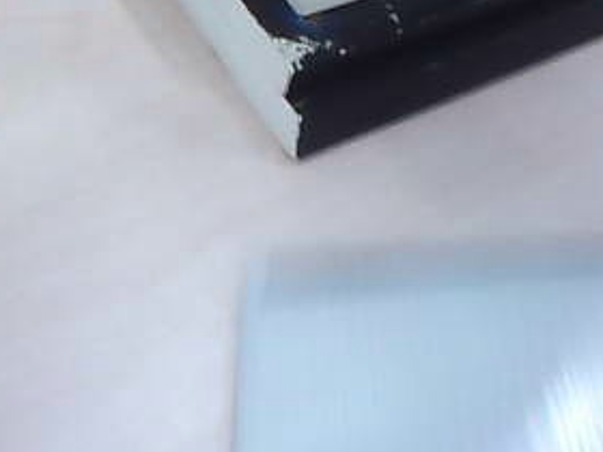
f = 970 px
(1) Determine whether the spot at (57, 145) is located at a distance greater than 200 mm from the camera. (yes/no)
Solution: yes
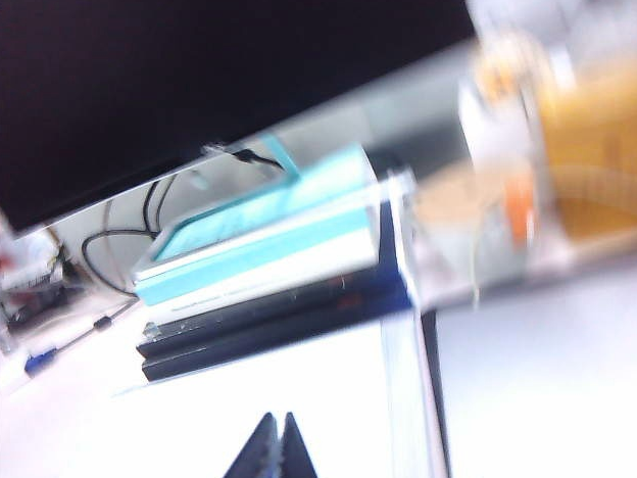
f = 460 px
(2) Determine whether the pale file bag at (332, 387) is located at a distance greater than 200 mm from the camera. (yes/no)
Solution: yes
